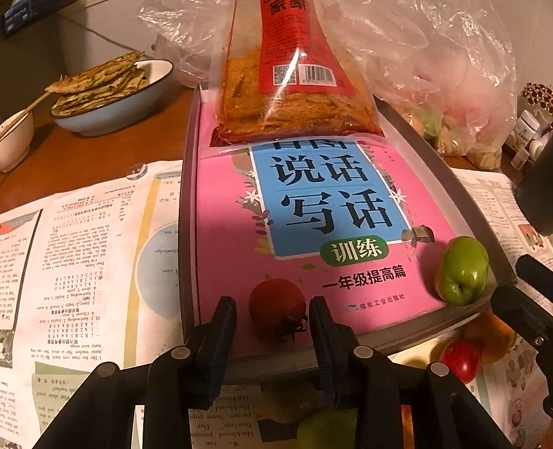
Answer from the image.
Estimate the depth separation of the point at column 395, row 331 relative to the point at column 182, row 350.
about 0.046 meters

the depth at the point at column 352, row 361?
about 0.073 meters

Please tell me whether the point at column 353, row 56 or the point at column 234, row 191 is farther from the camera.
the point at column 353, row 56

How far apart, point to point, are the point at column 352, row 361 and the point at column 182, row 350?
about 0.057 meters

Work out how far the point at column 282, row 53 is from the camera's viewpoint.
about 0.200 meters

